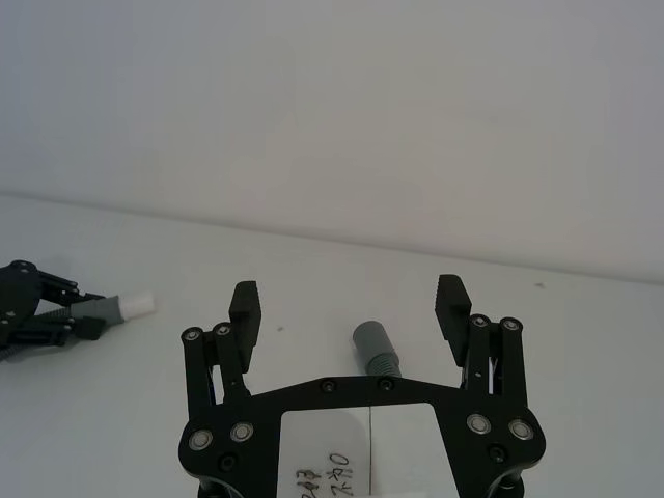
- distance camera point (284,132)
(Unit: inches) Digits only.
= 16.5
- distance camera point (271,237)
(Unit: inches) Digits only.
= 18.9
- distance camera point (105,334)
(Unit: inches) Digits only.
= 13.6
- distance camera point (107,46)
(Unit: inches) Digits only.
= 16.0
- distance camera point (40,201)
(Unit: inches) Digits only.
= 20.6
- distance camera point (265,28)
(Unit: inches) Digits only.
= 14.6
